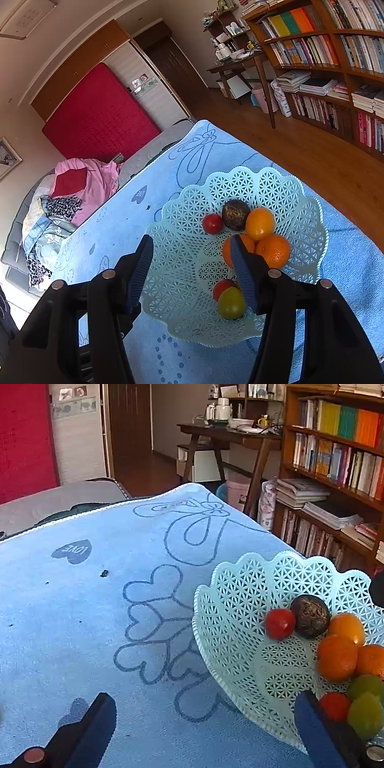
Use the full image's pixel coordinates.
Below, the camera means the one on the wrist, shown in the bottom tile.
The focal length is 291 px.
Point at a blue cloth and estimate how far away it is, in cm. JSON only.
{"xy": [42, 599], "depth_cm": 30.7}
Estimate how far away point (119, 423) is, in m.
4.143
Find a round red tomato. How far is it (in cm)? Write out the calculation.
Pixel: (278, 622)
Edges: (279, 608), (279, 640)
Span in the image = 640 - 608 = 32 px
Real span: about 2.9 cm
Depth = focal length * real span / span in the image = 291 * 2.9 / 32 = 26.4 cm
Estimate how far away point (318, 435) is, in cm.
128.3
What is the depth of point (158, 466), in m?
3.771
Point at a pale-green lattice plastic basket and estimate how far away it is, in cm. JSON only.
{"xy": [236, 599], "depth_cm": 25.4}
